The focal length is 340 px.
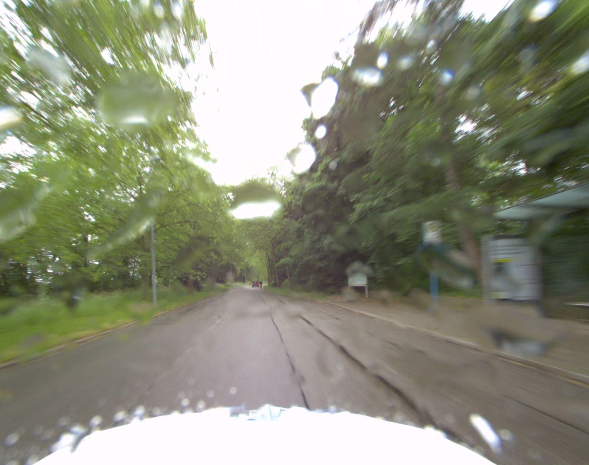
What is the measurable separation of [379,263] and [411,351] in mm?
13496

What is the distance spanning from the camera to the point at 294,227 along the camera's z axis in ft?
96.9

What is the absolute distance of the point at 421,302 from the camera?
1604 cm

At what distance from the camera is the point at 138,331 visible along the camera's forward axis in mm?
10503

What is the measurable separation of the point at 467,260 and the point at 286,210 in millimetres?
24962

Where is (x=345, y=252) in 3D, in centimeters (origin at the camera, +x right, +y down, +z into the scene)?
(330, 144, 2385)

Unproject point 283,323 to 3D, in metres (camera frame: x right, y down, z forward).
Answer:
(-0.43, 3.27, 12.17)

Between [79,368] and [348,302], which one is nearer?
[79,368]

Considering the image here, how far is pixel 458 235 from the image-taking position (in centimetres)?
1392

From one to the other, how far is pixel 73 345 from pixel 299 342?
6116 millimetres

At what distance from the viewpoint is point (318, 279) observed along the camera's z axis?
27.5m

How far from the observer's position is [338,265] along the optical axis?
24299mm

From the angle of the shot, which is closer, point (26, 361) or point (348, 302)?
point (26, 361)

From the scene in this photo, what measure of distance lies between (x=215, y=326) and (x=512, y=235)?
34.8ft

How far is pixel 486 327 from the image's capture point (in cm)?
923

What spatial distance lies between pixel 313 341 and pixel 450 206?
6.73 meters

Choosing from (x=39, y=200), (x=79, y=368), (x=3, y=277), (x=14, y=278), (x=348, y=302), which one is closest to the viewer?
(x=79, y=368)

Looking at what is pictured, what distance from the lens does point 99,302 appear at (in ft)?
52.3

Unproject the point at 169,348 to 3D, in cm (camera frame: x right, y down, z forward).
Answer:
(-293, 266, 746)

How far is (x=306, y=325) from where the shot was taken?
451 inches

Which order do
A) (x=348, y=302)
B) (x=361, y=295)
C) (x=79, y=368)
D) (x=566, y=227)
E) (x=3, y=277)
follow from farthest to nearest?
1. (x=3, y=277)
2. (x=361, y=295)
3. (x=348, y=302)
4. (x=566, y=227)
5. (x=79, y=368)

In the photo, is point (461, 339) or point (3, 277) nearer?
point (461, 339)

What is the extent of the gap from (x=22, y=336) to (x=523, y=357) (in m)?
11.6
